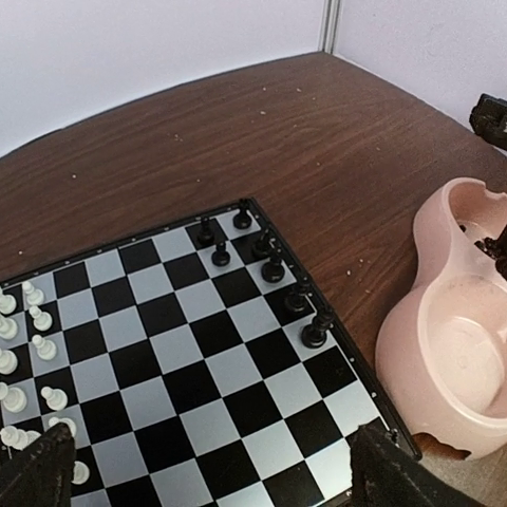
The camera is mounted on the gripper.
camera range to the small square chessboard at pixel [202, 404]: 9.0 inches
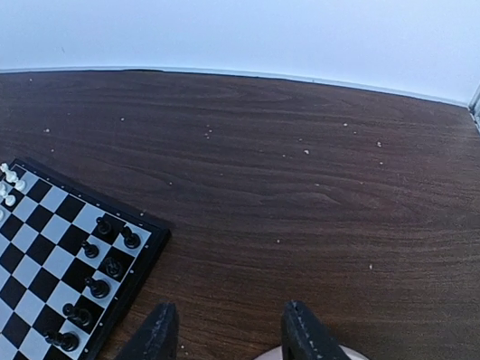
camera range to the black pawn at pixel [98, 287]: 10.3 inches
